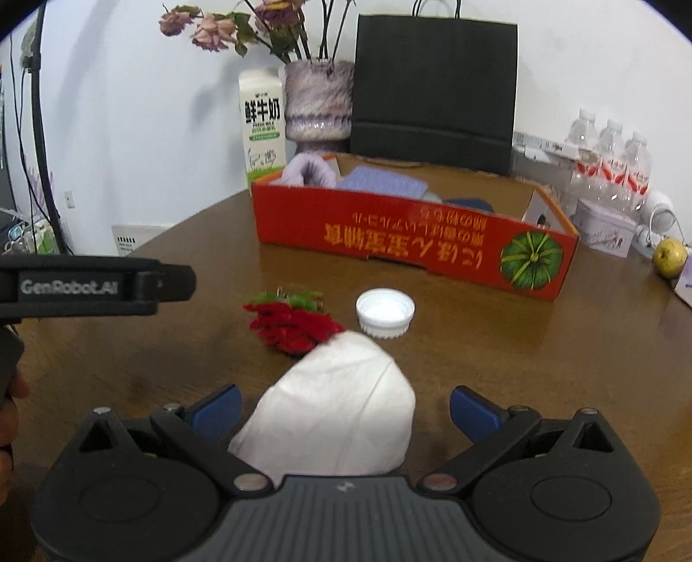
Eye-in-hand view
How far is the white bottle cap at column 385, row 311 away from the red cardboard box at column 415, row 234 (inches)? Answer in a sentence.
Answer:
The segment joining the white bottle cap at column 385, row 311 and the red cardboard box at column 415, row 234 has a length of 3.8 inches.
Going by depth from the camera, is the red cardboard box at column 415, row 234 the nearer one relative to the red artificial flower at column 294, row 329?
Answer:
no
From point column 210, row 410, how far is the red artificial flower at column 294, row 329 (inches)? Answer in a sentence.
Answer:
The direct distance between point column 210, row 410 and the red artificial flower at column 294, row 329 works out to 3.5 inches.
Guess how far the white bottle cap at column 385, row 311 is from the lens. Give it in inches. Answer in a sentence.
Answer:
The camera is separated from the white bottle cap at column 385, row 311 by 8.7 inches.
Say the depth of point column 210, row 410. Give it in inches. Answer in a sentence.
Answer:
The photo places point column 210, row 410 at a depth of 4.0 inches.
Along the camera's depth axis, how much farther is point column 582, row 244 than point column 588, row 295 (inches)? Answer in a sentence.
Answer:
The camera's distance to point column 582, row 244 is greater than its distance to point column 588, row 295 by 4.8 inches.
